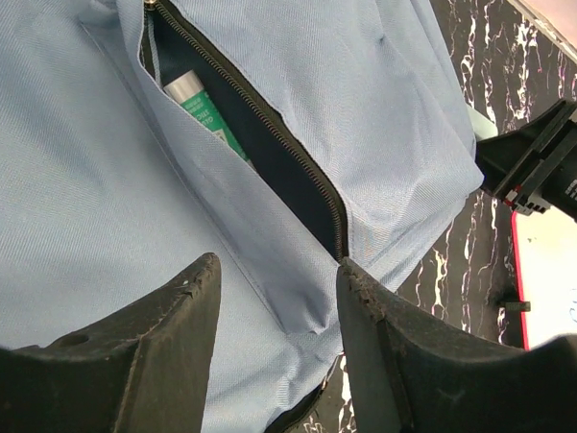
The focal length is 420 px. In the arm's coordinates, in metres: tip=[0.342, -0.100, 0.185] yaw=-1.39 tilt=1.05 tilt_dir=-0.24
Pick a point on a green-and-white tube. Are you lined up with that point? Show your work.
Green-and-white tube: at (204, 110)
Where the gripper would land, going straight down: (168, 251)
Offset right in the picture: about 0.010 m
Offset up in the picture: about 0.076 m
Picture right, in the arm's axes = (cos(yaw), sin(yaw)) = (cos(-1.39), sin(-1.39)) = (0.180, -0.984)
Picture up, in the arm's axes = (-sin(yaw), cos(yaw)) = (0.984, 0.180)
Move = offset right * picture right + offset up * picture up = 0.010 * (0.180, -0.984) + 0.076 * (0.984, 0.180) = (0.077, 0.004) m
Goal = tip + move = (0.342, -0.100) + (0.077, 0.004) = (0.419, -0.096) m
Length of the move = sqrt(0.077^2 + 0.004^2) = 0.077 m
Lined up (within 0.02 m)? 0.077 >= 0.02, so no
